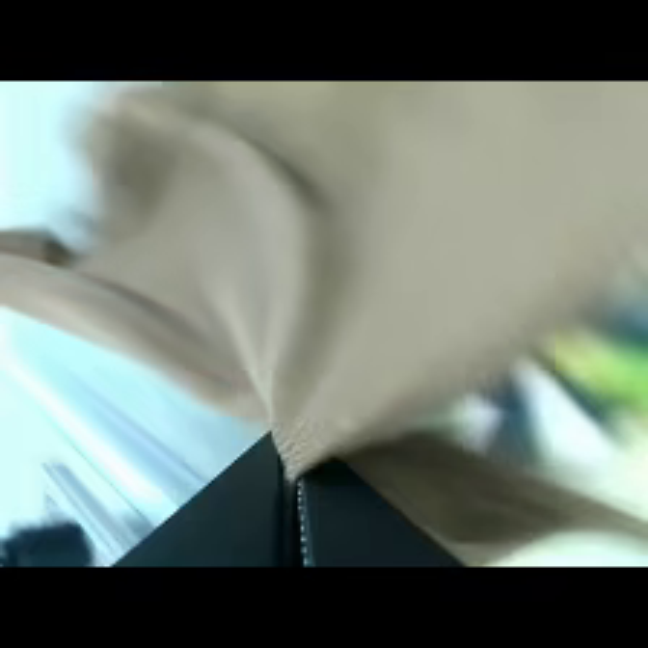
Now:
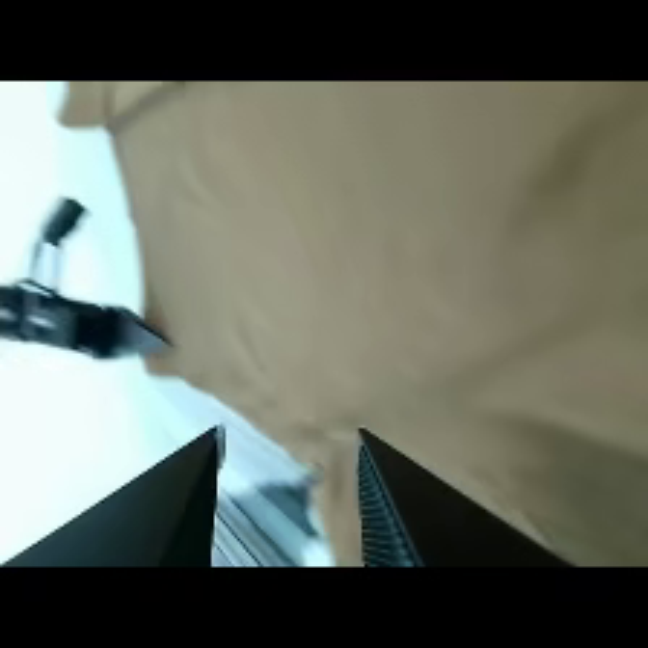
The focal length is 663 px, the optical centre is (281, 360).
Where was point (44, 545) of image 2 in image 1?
on the gripper
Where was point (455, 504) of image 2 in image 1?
on the gripper
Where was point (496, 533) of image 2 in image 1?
on the gripper
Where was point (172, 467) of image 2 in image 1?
on the gripper
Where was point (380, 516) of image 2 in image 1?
on the gripper
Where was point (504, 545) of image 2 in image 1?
on the gripper
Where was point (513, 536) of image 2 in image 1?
on the gripper
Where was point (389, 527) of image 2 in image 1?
on the gripper
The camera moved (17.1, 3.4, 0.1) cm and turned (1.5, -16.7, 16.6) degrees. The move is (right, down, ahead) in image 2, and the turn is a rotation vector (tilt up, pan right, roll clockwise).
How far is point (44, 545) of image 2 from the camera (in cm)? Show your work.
In image 1: it moves with the camera, so can't triangulate
Estimated depth ≈ 12.7 cm
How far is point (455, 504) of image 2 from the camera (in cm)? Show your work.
In image 1: it moves with the camera, so can't triangulate
Estimated depth ≈ 14.6 cm
